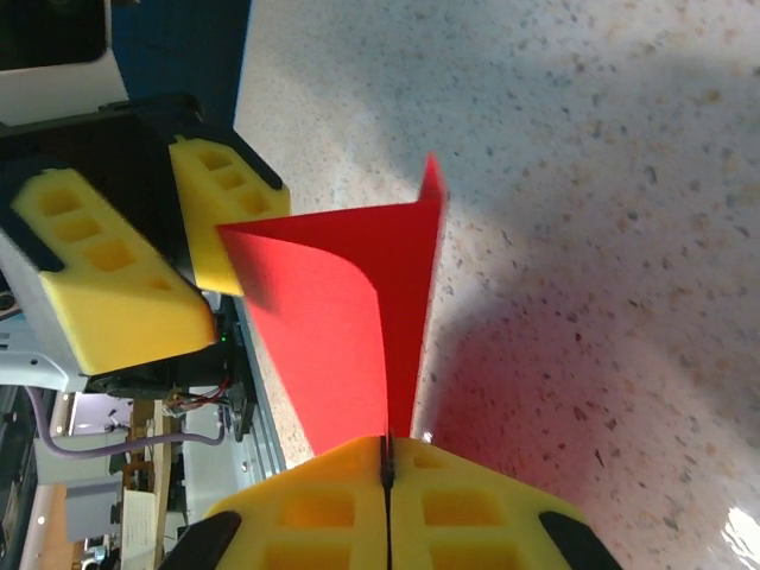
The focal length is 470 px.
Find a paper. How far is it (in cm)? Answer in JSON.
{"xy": [138, 517], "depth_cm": 167.9}
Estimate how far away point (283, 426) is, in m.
0.372
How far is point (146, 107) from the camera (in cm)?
17.0
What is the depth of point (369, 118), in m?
0.255
